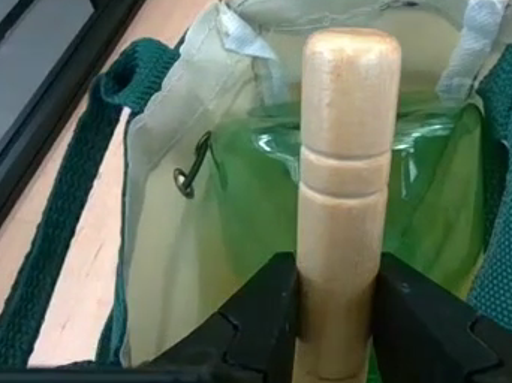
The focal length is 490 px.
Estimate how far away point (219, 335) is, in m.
0.067
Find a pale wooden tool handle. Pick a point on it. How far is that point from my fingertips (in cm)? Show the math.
Where the fingertips would meet: pixel (330, 273), depth ~ 11.0 cm
Pale wooden tool handle: pixel (352, 56), depth ~ 7.8 cm
Forward = object depth - fingertip depth = 7.8 - 11.0 = -3.2 cm
Right of the fingertips ~ 0.1 cm
Down from the fingertips ~ -4.1 cm
Distance = sqrt(forward**2 + right**2 + down**2) = sqrt((-3.2)**2 + 0.1**2 + (-4.1)**2) = 5.2 cm
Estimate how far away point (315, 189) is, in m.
0.089
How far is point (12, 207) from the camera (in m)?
0.300
